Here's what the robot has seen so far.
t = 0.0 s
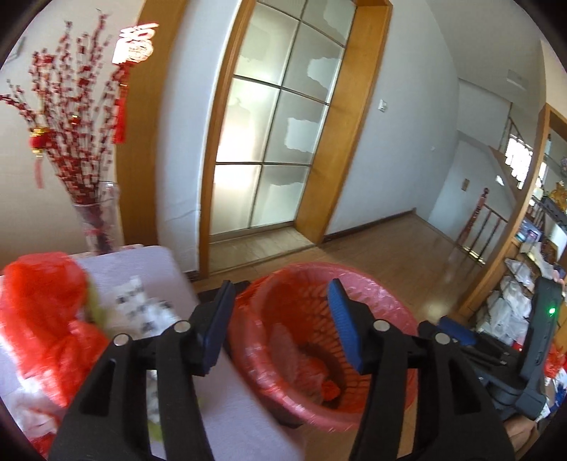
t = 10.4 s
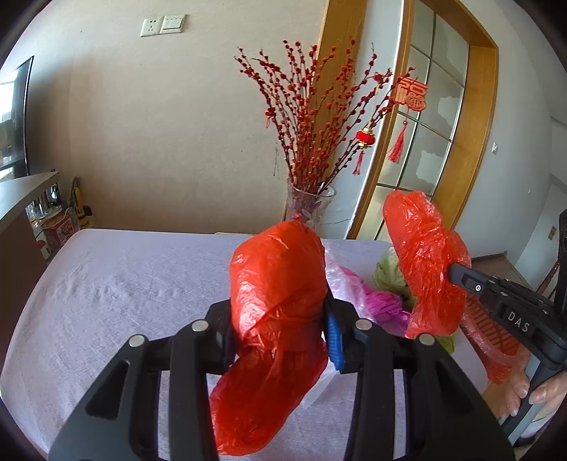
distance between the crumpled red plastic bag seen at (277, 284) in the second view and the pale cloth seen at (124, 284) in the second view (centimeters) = 26.1
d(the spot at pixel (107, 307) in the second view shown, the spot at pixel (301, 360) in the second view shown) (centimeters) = 25.6
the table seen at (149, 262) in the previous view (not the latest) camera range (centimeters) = 29.5
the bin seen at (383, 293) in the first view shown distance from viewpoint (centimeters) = 35.3
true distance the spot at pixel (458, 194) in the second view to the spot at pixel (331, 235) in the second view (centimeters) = 111.8
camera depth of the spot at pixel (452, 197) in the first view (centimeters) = 365.8
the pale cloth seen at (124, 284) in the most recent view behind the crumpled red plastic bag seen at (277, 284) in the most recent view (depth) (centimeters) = 14.5
